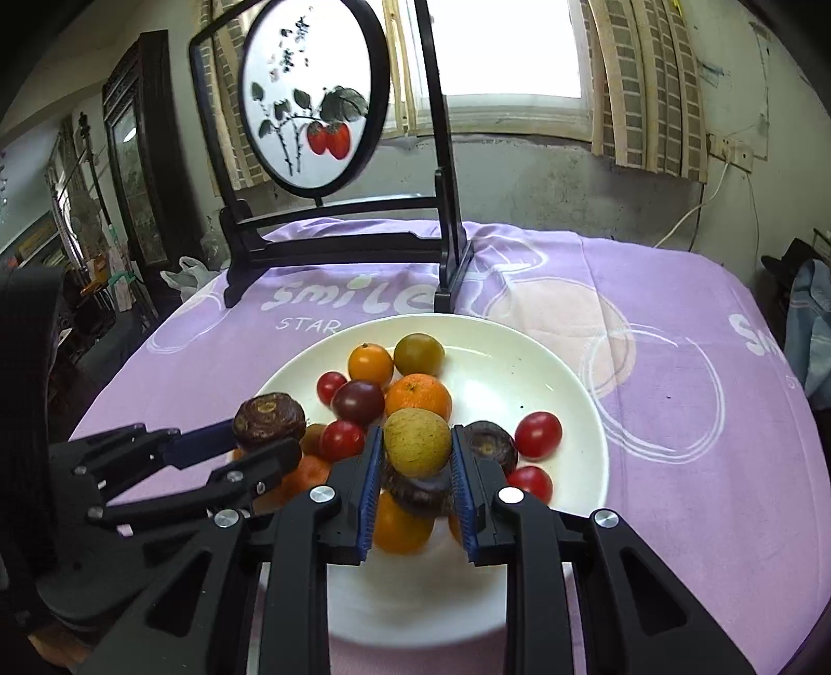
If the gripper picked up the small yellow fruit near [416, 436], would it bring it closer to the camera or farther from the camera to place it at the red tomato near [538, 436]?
Farther

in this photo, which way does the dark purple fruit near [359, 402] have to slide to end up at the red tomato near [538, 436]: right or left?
Right

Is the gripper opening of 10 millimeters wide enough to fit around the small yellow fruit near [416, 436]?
No

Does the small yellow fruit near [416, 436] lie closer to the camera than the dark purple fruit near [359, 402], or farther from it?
Closer

